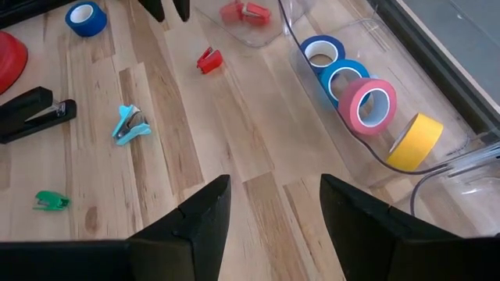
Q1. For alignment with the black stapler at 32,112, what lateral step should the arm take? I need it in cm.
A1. 32.8cm left or so.

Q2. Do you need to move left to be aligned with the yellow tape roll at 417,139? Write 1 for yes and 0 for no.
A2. 0

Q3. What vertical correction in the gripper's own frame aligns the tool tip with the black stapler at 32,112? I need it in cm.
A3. Move 3.3cm down.

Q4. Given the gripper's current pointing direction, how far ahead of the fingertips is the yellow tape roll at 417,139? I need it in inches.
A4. 5.1in ahead.

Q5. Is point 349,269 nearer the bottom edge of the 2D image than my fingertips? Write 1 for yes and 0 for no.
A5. 1.

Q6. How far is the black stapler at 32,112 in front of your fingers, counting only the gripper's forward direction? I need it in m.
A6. 0.255m or so.

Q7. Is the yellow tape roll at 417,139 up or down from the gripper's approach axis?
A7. Go down.

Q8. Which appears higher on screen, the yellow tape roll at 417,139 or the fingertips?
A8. The yellow tape roll at 417,139 is higher in the image.

